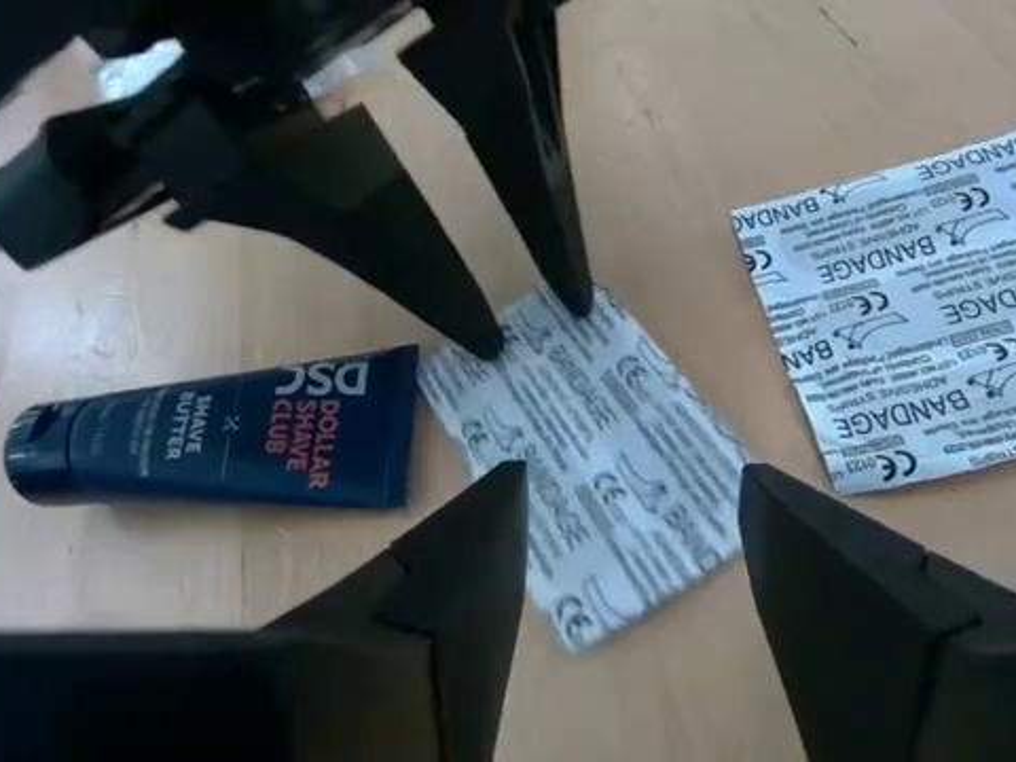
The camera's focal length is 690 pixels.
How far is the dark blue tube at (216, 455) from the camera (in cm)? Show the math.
Real size ~ 10.1 cm
Edge pixels: (16, 487), (411, 424)
Size in the image = sqrt((411 - 16)**2 + (487 - 424)**2) = 400 px
Depth = focal length * real size / size in the image = 690 * 10.1 / 400 = 17.4 cm
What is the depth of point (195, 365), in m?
0.214
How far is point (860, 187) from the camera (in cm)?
17.9
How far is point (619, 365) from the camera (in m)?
0.173
